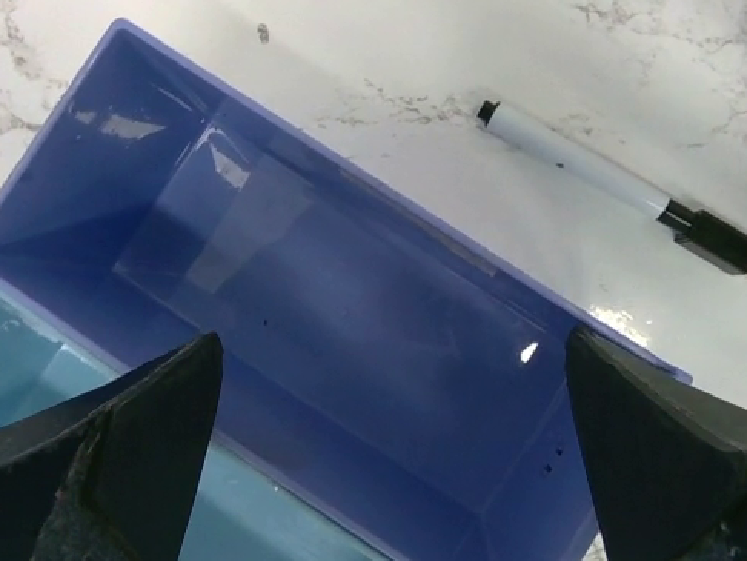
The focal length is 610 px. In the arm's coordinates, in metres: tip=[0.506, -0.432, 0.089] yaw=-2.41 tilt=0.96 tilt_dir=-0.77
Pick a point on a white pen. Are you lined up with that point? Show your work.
White pen: at (701, 231)
Spot straight below the gripper: (410, 338)
Error right in the image: about 0.098 m
Error up in the image: about 0.034 m
Image right, in the arm's axes = (cos(yaw), sin(yaw)) = (cos(-2.41), sin(-2.41)) = (-0.744, -0.668)
Image up, in the arm's axes = (-sin(yaw), cos(yaw)) = (0.668, -0.744)
Move = error right * image right + error up * image up = 0.098 * (-0.744, -0.668) + 0.034 * (0.668, -0.744) = (-0.050, -0.091) m
Goal = tip + move = (0.506, -0.432) + (-0.050, -0.091) = (0.456, -0.523) m
Distance to move = sqrt((-0.050)^2 + (-0.091)^2) = 0.104 m
Lined up (within 0.02 m)? 0.104 >= 0.02, so no
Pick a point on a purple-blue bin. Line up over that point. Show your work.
Purple-blue bin: at (394, 388)
Spot straight below the gripper: (410, 338)
Error right in the image: about -0.006 m
Error up in the image: about -0.017 m
Image right, in the arm's axes = (cos(yaw), sin(yaw)) = (cos(-2.41), sin(-2.41)) = (-0.744, -0.668)
Image up, in the arm's axes = (-sin(yaw), cos(yaw)) = (0.668, -0.744)
Move = error right * image right + error up * image up = -0.006 * (-0.744, -0.668) + (-0.017) * (0.668, -0.744) = (-0.007, 0.017) m
Goal = tip + move = (0.506, -0.432) + (-0.007, 0.017) = (0.499, -0.415) m
Distance to move = sqrt((-0.007)^2 + 0.017^2) = 0.018 m
Lined up to begin with (within 0.02 m)? 0.018 < 0.02, so yes
